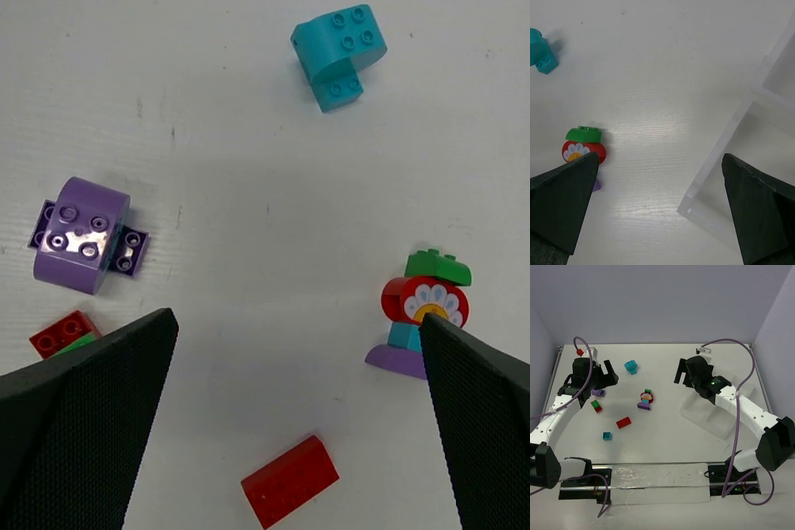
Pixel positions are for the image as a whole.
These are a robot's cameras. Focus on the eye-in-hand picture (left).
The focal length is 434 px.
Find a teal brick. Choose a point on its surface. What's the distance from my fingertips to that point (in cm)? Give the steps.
Where the fingertips would meet: at (296, 319), depth ≈ 14.9 cm
Teal brick: at (339, 57), depth ≈ 28.9 cm
Forward = object depth − fingertip depth = 28.9 − 14.9 = 14.0 cm
Right of the fingertips ≈ 2.4 cm
Down from the fingertips ≈ -16.0 cm
Straight-line distance = √(forward² + right² + down²) = √(14.0² + 2.4² + (-16.0)²) = 21.4 cm
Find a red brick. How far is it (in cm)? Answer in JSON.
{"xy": [289, 481], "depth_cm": 30.3}
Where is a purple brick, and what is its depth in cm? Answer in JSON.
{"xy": [81, 235], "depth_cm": 23.5}
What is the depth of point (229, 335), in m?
0.314
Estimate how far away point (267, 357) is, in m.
0.322
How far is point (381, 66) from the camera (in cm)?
36.5
